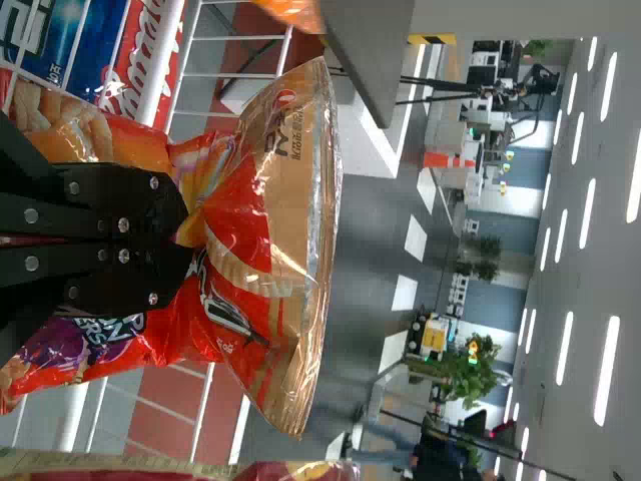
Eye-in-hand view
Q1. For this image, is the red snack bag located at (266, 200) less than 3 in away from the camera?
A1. no

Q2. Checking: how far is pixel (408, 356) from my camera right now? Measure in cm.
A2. about 723.5 cm

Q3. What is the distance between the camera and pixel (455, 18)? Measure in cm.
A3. about 191.7 cm

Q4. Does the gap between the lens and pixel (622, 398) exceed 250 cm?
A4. yes

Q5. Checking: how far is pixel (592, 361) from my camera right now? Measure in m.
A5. about 4.894 m

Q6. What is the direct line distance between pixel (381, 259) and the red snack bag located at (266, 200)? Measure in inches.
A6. about 190.3 in

